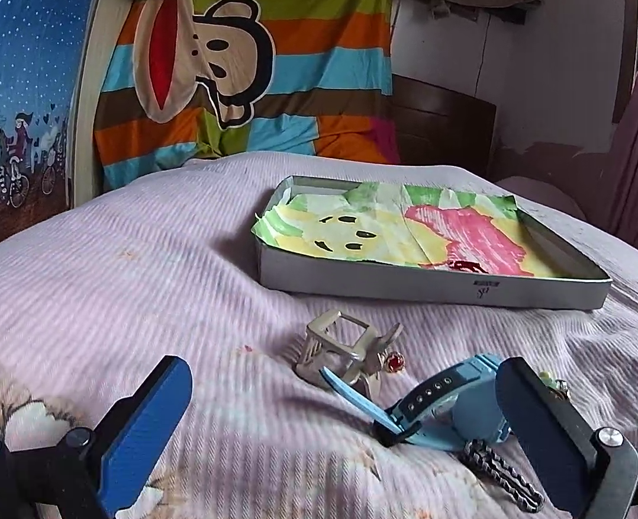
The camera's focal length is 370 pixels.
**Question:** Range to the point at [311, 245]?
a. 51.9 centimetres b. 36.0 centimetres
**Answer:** b

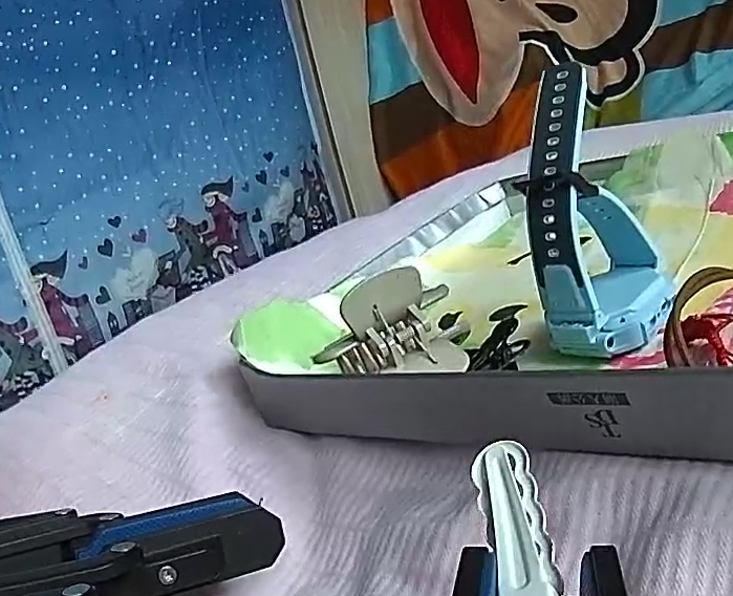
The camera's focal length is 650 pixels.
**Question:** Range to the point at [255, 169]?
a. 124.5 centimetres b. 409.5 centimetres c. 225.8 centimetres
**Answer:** a

